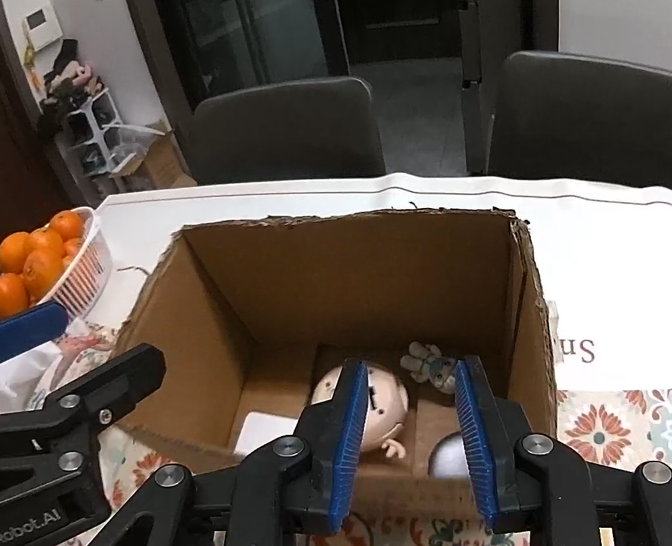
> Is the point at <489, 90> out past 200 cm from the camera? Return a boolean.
False
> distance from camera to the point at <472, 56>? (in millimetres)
1286 mm
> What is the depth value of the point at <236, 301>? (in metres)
0.326 m
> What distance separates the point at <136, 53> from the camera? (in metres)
1.388 m
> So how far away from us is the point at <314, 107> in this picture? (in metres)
0.587 m
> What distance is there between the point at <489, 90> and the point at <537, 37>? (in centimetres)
39.4 cm
